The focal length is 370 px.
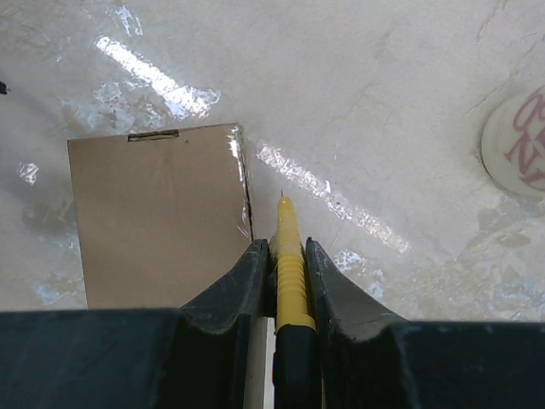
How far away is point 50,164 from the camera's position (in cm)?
28.1

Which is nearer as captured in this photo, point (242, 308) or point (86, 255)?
point (242, 308)

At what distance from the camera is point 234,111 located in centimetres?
28.0

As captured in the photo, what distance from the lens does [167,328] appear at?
1.43 inches

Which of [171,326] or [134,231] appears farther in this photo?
[134,231]

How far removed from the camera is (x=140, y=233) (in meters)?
0.221

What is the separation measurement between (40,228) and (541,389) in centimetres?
31.9

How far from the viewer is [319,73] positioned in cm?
27.9

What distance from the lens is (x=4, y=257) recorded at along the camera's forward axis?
0.929 feet

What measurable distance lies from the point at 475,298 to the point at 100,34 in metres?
0.350

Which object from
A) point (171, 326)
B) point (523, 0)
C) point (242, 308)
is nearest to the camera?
point (171, 326)

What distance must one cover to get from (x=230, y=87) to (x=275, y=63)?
0.038 meters

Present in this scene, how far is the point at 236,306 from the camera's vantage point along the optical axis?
0.273ft

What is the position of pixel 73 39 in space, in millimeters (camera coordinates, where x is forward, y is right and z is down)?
(278, -146, -121)

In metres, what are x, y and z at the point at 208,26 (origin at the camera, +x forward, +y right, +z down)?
(0.278, -0.047, -0.133)

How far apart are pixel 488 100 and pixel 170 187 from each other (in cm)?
24.7

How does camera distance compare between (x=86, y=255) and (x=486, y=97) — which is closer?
(x=86, y=255)

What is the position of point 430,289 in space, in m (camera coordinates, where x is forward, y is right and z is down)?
(0.286, 0.124, 0.066)

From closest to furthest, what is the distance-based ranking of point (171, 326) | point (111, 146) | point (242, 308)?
point (171, 326)
point (242, 308)
point (111, 146)

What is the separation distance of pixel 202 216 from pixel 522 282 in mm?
256

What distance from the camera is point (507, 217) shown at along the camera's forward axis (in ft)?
0.931

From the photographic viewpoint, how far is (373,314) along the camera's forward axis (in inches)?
2.97
